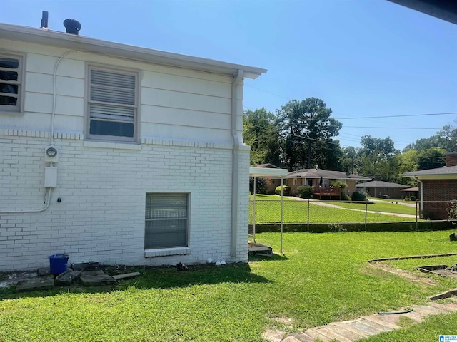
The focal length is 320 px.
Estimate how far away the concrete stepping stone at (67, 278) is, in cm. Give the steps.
Opposite edges: (55, 284), (80, 271)
Actual size ≈ 41.3 cm
Size in pixels = sqrt((80 - 55)^2 + (284 - 271)^2) = 28 px
Depth = focal length * actual size / size in pixels = 320 * 41.3 / 28 = 472.0 cm
